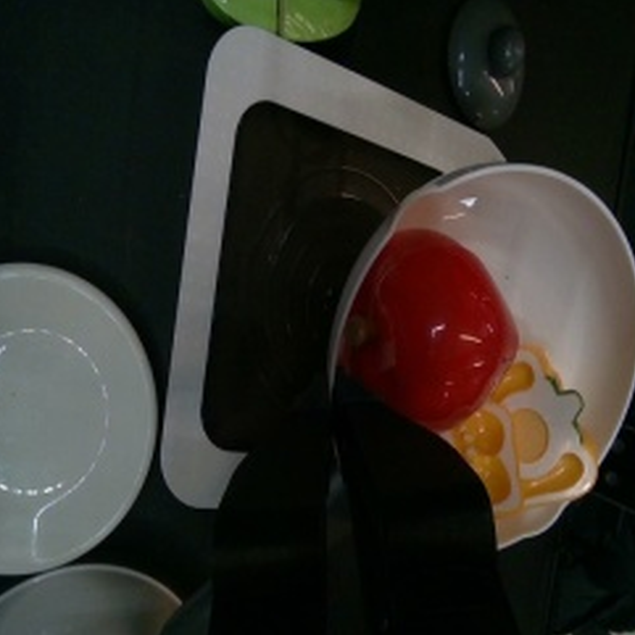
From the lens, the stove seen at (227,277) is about 0.177 meters away.
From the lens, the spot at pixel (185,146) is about 0.188 meters away.
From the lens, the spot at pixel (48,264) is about 0.173 meters away.
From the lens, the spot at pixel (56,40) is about 0.168 meters away.
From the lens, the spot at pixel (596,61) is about 0.275 meters away.
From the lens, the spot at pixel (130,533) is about 0.190 meters away.
